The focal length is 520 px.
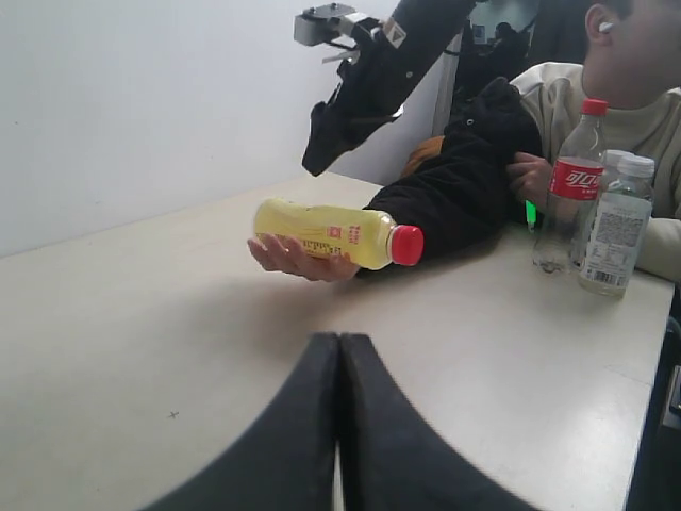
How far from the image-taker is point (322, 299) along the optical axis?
620 millimetres

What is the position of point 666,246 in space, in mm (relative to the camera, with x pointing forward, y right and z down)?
(724, 449, 20)

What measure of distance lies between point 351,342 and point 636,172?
2.111 feet

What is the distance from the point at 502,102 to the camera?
889 mm

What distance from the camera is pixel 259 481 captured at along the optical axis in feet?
0.209

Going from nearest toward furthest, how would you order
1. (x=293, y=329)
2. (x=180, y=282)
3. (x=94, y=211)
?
(x=293, y=329), (x=180, y=282), (x=94, y=211)

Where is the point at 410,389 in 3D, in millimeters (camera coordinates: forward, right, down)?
(478, 65, 143)

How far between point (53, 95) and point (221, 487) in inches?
28.09

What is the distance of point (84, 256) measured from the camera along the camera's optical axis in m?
0.688

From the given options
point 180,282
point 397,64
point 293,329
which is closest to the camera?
point 397,64

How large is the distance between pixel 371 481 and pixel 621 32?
0.799 m

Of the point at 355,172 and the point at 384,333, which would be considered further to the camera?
the point at 355,172

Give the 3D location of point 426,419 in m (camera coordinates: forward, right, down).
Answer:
(0.442, 0.074, 0.158)

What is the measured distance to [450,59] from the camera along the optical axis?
1478 mm

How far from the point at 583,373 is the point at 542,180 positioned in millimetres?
376

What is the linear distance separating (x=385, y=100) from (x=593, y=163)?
1.135 feet

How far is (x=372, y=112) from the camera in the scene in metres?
0.481

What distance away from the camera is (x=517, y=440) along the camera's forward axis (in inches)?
16.82

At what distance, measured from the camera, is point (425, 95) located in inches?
56.99

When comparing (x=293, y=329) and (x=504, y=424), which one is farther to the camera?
(x=293, y=329)

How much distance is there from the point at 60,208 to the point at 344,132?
435 mm

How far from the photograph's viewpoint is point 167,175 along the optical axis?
32.71 inches
